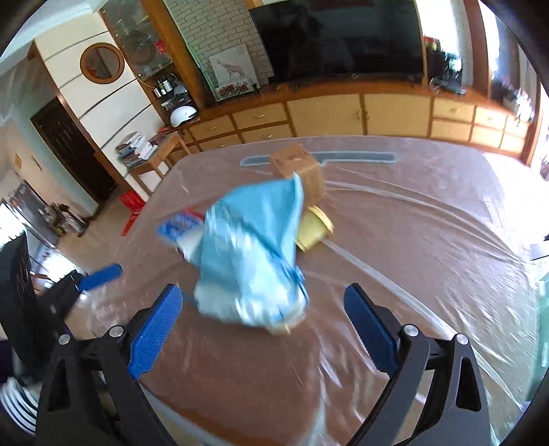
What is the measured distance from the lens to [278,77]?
4.543ft

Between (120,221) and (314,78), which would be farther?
(120,221)

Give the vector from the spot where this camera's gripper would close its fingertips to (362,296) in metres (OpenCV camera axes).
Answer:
(0.047, -0.004, -0.036)

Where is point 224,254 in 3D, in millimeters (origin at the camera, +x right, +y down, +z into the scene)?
(-34, 19, 179)

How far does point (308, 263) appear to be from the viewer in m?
0.23

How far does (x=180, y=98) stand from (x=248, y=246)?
2.25 metres

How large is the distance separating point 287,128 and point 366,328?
1746 mm

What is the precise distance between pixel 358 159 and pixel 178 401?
415mm

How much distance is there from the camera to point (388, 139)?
0.31 meters

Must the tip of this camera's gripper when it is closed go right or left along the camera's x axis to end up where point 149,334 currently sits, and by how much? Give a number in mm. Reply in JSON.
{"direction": "left", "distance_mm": 51}

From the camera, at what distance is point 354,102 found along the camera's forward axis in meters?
1.24

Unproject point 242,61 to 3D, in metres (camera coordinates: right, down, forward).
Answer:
(-0.212, -1.598, 1.513)

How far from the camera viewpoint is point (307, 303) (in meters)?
0.20

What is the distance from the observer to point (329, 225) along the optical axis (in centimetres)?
23.0

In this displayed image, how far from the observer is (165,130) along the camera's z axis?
1.82 metres

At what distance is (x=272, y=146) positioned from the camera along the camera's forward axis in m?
0.39

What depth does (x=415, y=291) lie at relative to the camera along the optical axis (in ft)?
0.55

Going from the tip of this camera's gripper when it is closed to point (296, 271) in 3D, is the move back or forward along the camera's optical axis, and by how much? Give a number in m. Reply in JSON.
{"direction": "forward", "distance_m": 0.045}

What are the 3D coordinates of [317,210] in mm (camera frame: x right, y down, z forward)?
(59, -23, 231)

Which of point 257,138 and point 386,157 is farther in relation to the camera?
point 257,138

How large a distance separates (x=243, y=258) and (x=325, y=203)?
0.487 ft

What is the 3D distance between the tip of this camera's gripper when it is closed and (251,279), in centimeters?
4.0

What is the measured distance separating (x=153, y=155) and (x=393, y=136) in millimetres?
2007

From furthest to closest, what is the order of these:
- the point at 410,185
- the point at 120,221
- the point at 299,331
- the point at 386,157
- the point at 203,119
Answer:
1. the point at 120,221
2. the point at 203,119
3. the point at 386,157
4. the point at 410,185
5. the point at 299,331

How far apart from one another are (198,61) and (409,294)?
7.781 ft

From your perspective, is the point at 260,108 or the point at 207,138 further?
the point at 207,138

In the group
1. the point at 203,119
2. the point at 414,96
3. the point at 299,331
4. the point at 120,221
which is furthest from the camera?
the point at 120,221
